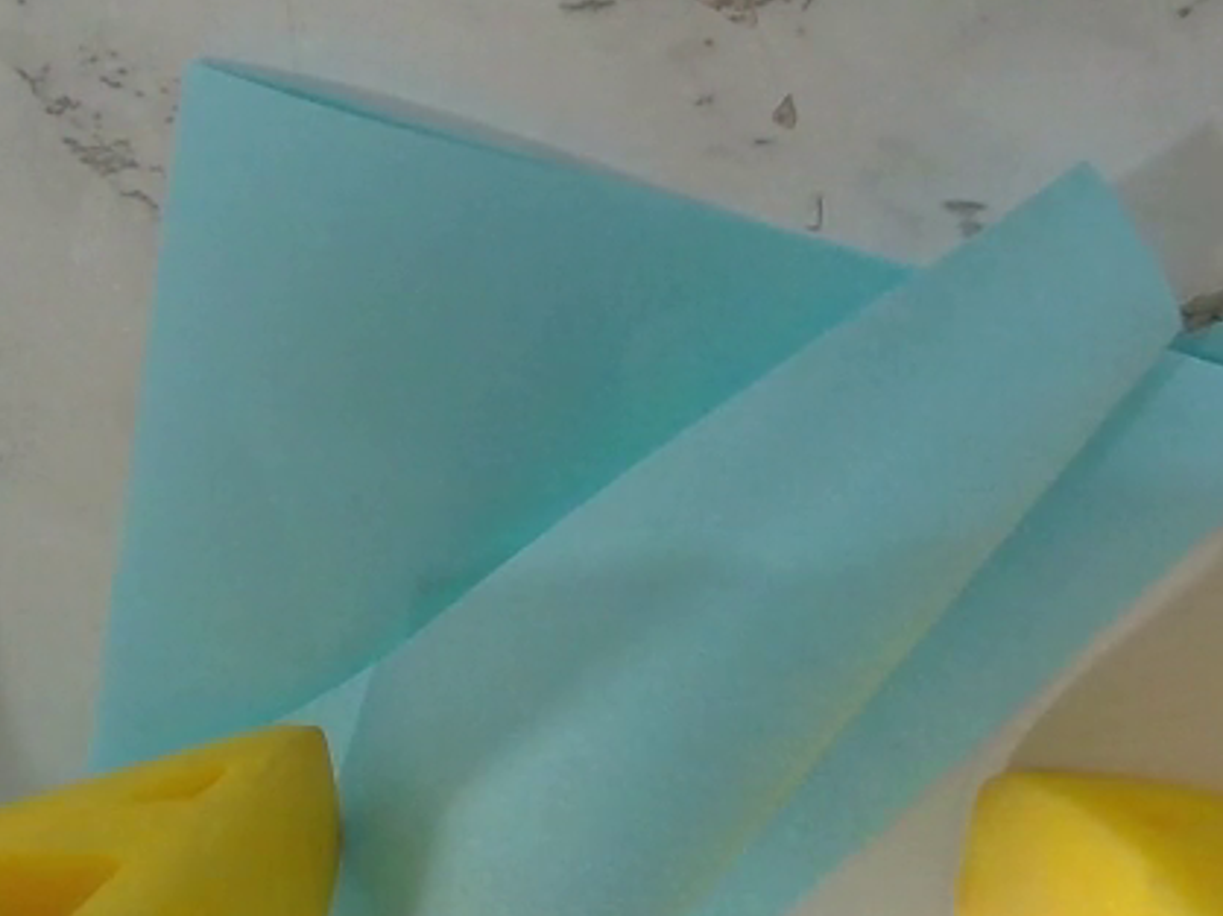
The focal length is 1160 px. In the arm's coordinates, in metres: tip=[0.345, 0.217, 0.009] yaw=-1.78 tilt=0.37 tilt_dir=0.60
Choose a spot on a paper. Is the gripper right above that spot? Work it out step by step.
Paper: at (650, 522)
Spot straight below the gripper: (679, 793)
Gap right in the picture: about 0.000 m
Gap up in the picture: about 0.025 m
Picture right, in the arm's axes = (cos(yaw), sin(yaw)) = (cos(-1.78), sin(-1.78)) = (-0.208, -0.978)
Picture up, in the arm's axes = (-sin(yaw), cos(yaw)) = (0.978, -0.208)
Move = gap right * picture right + gap up * picture up = 0.000 * (-0.208, -0.978) + 0.025 * (0.978, -0.208) = (0.024, -0.005) m
Target = tip + move = (0.345, 0.217) + (0.024, -0.005) = (0.369, 0.212) m
Distance to move = sqrt(0.024^2 + (-0.005)^2) = 0.025 m
Lined up (within 0.02 m)? 0.025 >= 0.02, so no
